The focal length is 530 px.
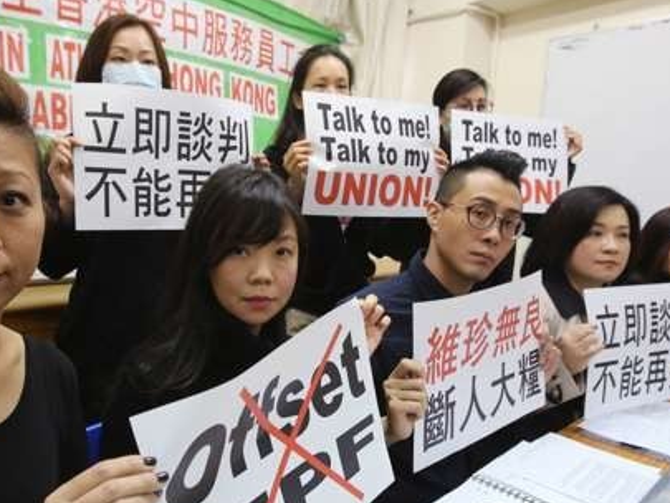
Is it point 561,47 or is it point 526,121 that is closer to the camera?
point 526,121

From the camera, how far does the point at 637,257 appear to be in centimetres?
234

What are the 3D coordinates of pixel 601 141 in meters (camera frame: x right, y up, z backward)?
(1.66, 0.69, -3.52)

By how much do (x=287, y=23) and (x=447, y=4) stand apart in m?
1.26

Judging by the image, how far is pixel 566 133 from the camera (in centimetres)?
222

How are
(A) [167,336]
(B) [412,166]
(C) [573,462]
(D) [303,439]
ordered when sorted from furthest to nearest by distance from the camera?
(B) [412,166] → (C) [573,462] → (A) [167,336] → (D) [303,439]

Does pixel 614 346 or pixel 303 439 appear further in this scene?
pixel 614 346

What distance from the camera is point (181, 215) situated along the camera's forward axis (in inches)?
56.9

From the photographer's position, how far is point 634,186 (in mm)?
3425

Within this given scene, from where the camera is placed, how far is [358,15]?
373 cm

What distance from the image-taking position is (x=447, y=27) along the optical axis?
12.7ft

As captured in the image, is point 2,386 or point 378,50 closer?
point 2,386

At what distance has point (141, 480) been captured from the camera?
550mm

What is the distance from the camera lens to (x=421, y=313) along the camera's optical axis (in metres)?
1.12

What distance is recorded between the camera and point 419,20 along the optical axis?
13.1 feet

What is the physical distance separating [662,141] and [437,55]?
1540 mm

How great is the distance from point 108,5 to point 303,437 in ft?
7.55

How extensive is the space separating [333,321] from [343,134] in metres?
0.93

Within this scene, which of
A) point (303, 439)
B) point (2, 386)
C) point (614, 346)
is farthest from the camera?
point (614, 346)

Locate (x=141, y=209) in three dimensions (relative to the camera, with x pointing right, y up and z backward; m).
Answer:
(-0.52, 0.11, -1.38)

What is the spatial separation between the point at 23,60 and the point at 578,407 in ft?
8.10

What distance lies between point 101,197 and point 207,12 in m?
1.84

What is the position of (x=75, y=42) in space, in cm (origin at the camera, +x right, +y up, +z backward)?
(-116, 93, -229)
